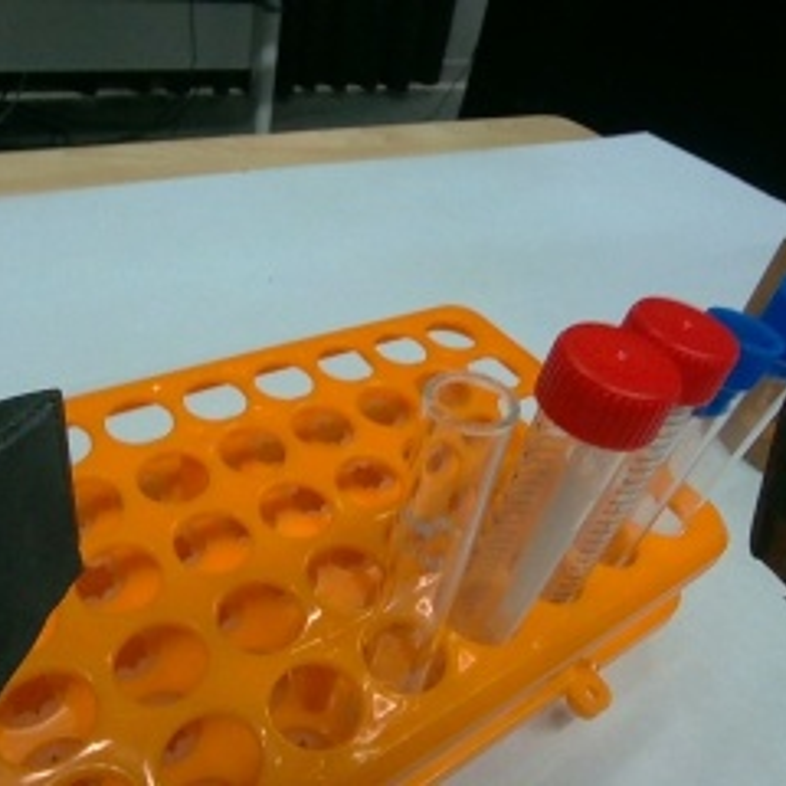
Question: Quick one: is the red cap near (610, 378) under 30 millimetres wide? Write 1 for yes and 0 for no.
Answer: 1

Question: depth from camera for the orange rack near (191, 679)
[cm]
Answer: Seen from the camera, the orange rack near (191, 679) lies at a depth of 14.3 centimetres.

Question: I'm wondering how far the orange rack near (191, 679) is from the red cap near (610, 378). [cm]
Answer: In the real scene, the red cap near (610, 378) and the orange rack near (191, 679) are separated by 10.0 centimetres, point to point.

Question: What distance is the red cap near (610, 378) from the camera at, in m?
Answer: Measured from the camera, the red cap near (610, 378) is 0.107 metres away.

